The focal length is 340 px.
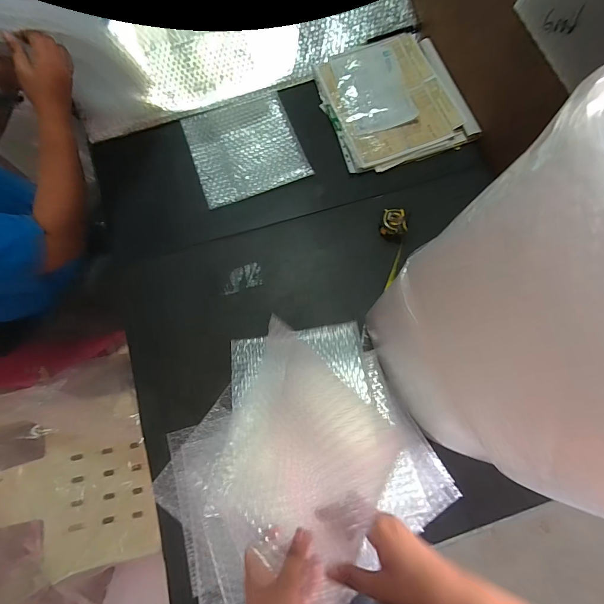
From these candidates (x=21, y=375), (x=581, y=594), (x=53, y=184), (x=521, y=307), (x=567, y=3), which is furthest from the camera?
(x=581, y=594)

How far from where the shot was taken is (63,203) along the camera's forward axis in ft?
1.959

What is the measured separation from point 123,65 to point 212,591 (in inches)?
35.76

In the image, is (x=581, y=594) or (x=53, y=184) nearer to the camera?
(x=53, y=184)

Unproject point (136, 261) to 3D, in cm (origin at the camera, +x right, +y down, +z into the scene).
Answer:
(-33.0, -8.0, 68.4)

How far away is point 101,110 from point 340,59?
0.546 meters

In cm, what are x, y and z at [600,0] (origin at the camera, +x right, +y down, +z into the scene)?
(37.4, -37.7, 43.1)

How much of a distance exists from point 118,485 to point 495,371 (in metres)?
0.904

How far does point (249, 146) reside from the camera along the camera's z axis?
0.755m

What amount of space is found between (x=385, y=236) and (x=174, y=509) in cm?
61.2

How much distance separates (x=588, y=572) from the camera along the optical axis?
46.48 inches

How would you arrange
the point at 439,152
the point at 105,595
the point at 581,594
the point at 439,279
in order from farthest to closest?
the point at 581,594 → the point at 105,595 → the point at 439,152 → the point at 439,279

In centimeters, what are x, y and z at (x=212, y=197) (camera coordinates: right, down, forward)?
(-18.8, -21.9, 71.8)

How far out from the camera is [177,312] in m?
0.659

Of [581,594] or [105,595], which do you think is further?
[581,594]

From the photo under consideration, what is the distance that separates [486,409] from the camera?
13.11 inches

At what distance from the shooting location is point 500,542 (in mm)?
1326

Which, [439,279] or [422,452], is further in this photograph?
[422,452]

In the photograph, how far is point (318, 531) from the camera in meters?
0.370

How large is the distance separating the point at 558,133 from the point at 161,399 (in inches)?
25.66

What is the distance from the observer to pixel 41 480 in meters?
0.828

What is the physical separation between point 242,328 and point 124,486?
21.18 inches

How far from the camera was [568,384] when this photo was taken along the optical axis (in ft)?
0.792
